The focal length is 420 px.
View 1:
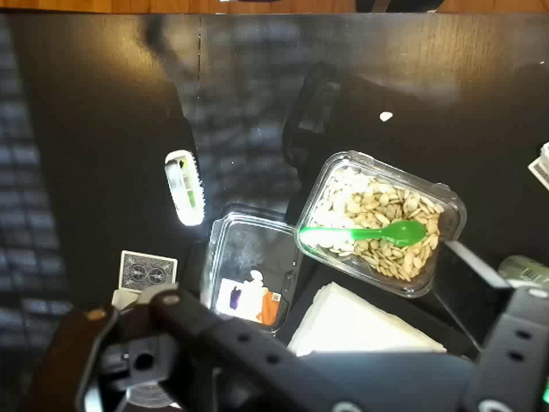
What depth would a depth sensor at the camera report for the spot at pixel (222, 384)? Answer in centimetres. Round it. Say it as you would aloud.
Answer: Ten centimetres.
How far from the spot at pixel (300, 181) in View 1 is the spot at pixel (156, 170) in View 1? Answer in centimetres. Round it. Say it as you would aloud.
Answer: Twenty-one centimetres.
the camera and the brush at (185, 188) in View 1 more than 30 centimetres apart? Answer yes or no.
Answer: Yes.
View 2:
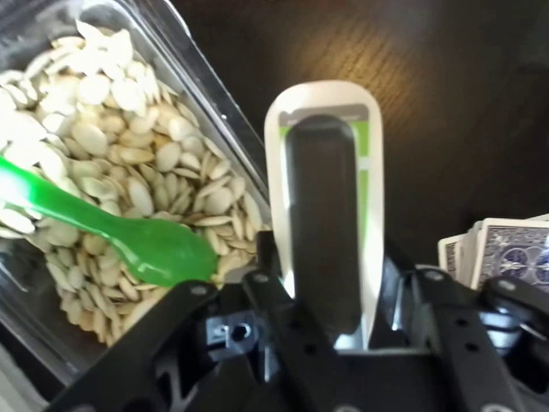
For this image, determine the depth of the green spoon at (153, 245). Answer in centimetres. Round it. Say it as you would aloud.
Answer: Twenty centimetres.
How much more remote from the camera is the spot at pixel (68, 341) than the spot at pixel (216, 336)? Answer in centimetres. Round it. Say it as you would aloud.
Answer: Nine centimetres.
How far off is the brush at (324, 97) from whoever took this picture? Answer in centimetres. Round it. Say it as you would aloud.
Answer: Fourteen centimetres.
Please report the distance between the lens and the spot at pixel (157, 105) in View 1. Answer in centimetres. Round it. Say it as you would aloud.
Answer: Sixty-one centimetres.
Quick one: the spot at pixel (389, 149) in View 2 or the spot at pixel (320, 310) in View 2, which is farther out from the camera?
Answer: The spot at pixel (389, 149) in View 2.
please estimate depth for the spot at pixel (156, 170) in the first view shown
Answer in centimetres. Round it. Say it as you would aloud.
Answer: Sixty-one centimetres.
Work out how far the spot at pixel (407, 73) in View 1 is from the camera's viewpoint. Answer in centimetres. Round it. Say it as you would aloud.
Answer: Fifty-seven centimetres.
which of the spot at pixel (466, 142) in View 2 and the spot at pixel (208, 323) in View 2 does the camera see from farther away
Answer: The spot at pixel (466, 142) in View 2.
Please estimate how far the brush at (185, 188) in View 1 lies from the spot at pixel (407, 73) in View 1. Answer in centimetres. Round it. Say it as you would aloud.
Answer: Thirty-three centimetres.
